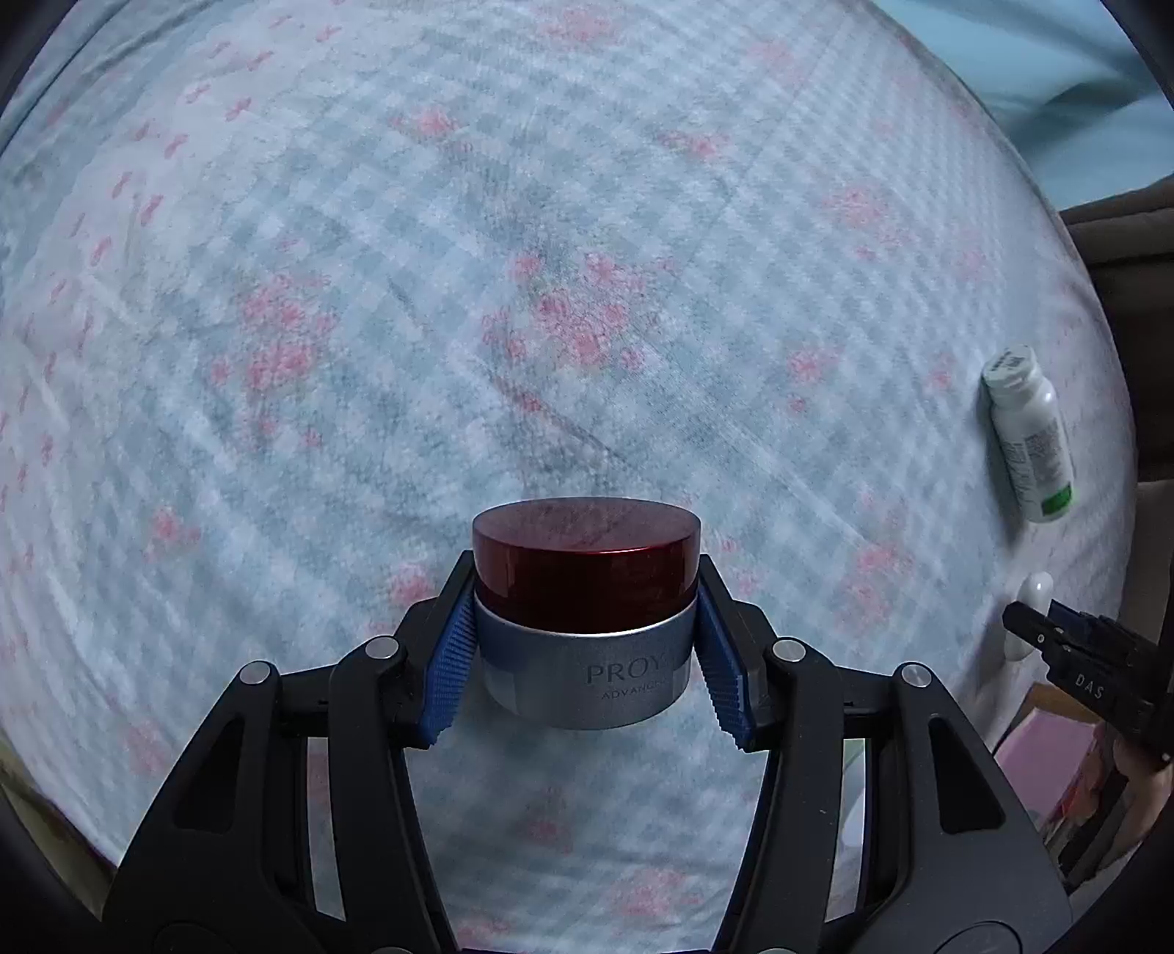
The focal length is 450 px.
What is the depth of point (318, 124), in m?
0.109
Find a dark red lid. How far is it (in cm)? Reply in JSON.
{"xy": [560, 564], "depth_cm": 8.2}
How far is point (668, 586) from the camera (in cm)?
8.8
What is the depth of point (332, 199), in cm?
11.0
